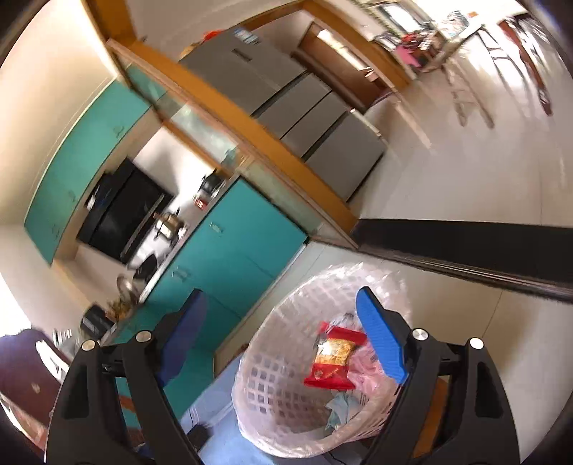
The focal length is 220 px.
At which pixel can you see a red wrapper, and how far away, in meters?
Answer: (335, 360), 0.25 m
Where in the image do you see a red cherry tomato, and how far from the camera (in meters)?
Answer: No red cherry tomato in view, so I can't say.
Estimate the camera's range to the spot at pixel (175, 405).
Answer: Somewhere near 0.79 m.
